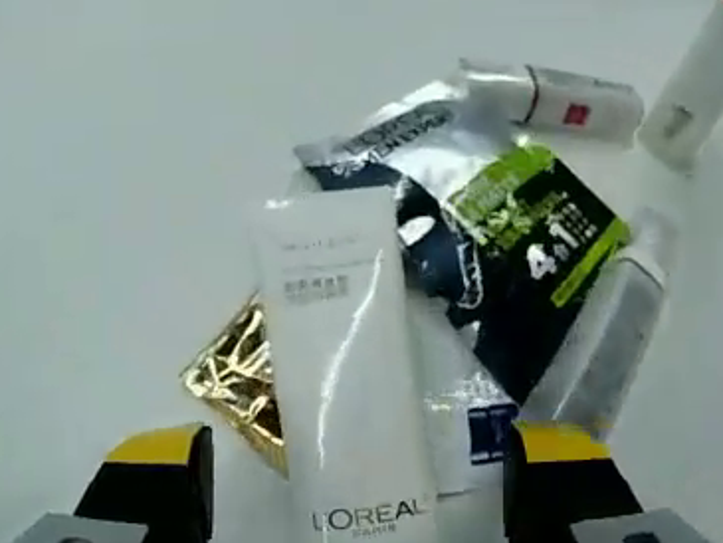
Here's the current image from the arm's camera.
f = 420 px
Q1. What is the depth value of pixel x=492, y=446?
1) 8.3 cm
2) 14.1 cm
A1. 2) 14.1 cm

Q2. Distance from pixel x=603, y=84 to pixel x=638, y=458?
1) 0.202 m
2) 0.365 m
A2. 1) 0.202 m

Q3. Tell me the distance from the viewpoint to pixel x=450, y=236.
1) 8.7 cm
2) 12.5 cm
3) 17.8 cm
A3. 3) 17.8 cm

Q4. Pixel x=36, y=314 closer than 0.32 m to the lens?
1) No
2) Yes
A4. 2) Yes

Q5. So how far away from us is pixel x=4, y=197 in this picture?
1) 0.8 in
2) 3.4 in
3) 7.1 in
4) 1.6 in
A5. 3) 7.1 in

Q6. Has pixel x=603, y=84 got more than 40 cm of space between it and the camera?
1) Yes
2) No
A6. 2) No

